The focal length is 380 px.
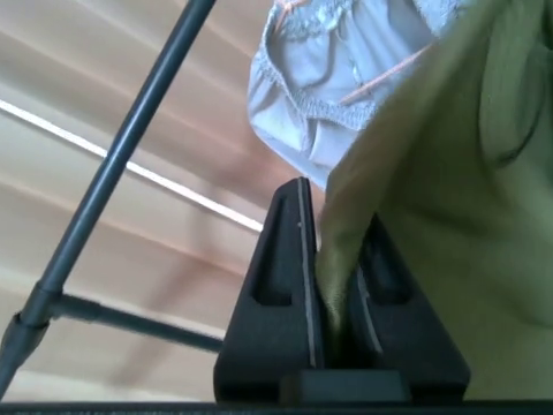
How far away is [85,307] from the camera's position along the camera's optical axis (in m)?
0.439

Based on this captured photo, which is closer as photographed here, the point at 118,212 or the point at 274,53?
the point at 274,53

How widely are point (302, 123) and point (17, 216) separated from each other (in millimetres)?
506

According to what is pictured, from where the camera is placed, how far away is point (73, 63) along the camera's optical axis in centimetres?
60.9

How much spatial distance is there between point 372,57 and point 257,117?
0.215 m

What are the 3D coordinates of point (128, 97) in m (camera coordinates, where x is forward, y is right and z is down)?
(0.656, -0.259, -0.192)

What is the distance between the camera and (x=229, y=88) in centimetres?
69.6

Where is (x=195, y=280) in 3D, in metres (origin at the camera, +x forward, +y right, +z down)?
(0.809, -0.177, 0.158)

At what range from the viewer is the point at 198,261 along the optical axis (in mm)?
811

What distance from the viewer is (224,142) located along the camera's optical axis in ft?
2.439

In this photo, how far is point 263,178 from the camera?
2.582 feet

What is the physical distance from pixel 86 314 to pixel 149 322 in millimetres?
74

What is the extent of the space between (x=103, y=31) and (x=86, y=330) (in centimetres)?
54.2

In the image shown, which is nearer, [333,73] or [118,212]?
[333,73]

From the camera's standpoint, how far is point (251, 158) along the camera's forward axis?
2.527ft

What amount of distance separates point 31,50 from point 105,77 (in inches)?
4.19

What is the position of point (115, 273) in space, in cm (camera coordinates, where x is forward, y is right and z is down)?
(72.3, -31.0, 12.8)

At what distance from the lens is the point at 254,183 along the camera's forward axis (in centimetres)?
77.9

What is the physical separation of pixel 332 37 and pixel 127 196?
46.0 centimetres

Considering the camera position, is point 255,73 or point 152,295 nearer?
point 255,73

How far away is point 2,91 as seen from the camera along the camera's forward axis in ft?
1.831
